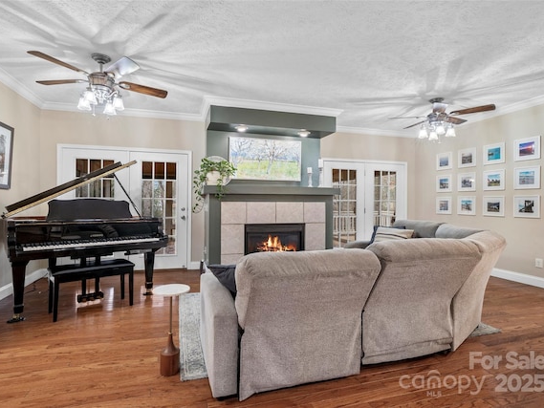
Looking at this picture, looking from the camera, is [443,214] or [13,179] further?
[443,214]

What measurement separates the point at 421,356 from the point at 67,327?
2999 millimetres

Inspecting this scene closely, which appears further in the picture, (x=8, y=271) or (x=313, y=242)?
(x=313, y=242)

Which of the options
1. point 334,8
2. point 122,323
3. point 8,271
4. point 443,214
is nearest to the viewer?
point 334,8

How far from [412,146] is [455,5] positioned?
172 inches

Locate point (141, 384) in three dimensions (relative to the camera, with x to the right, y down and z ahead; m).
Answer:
(-0.83, 1.15, 1.87)

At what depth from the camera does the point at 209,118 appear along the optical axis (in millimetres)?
4299

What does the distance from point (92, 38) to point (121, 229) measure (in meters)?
1.96

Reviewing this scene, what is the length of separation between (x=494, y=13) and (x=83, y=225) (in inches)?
165

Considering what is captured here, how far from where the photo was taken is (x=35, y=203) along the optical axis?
3002 mm

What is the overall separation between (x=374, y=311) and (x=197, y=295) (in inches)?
90.3

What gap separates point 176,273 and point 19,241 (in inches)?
87.2

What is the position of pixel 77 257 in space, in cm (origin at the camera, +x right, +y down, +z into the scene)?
(-203, 56, 305)

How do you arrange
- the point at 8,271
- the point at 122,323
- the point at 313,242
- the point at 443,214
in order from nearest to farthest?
the point at 122,323 → the point at 8,271 → the point at 313,242 → the point at 443,214

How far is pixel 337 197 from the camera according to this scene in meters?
5.88

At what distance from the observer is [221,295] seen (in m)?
1.77

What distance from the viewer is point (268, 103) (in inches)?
175

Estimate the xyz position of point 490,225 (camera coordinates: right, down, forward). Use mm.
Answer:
(3504, 336, 4921)

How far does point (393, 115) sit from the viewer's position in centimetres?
506

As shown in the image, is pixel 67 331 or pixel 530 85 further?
pixel 530 85

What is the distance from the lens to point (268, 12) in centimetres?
235

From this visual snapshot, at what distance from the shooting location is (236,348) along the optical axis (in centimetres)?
168

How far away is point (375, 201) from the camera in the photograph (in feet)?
20.2
